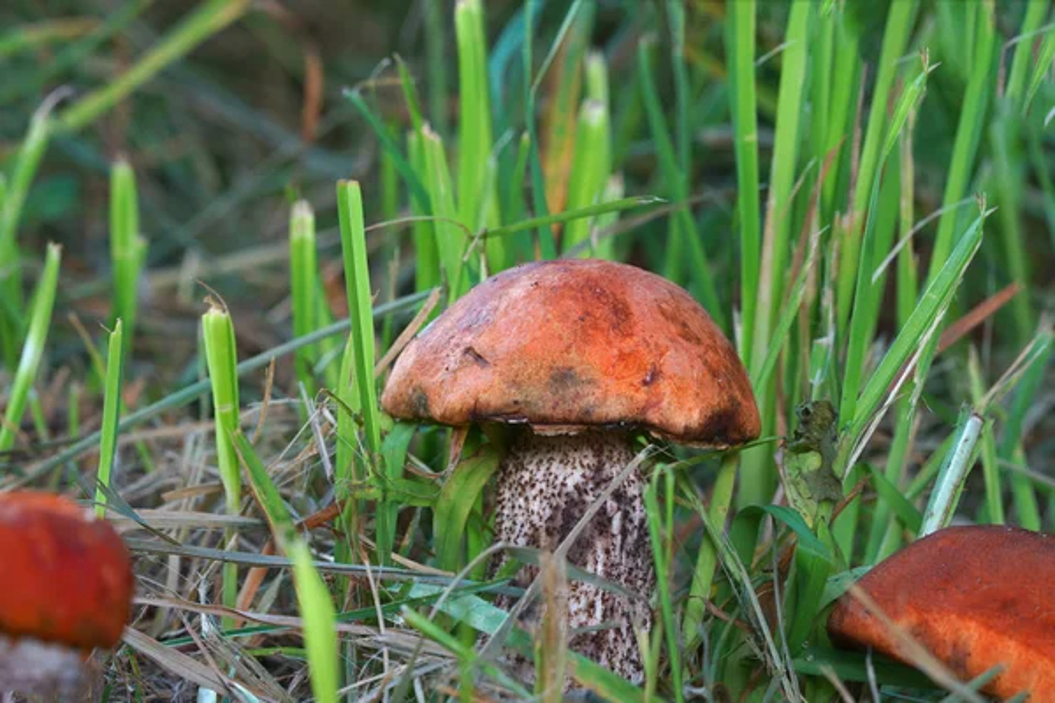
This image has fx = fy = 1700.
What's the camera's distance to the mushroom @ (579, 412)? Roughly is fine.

16 inches.

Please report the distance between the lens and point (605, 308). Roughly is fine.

16 inches.

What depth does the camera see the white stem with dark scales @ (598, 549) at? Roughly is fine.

17 inches.

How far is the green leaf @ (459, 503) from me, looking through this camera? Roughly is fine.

17 inches.

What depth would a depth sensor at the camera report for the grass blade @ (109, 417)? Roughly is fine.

17 inches.

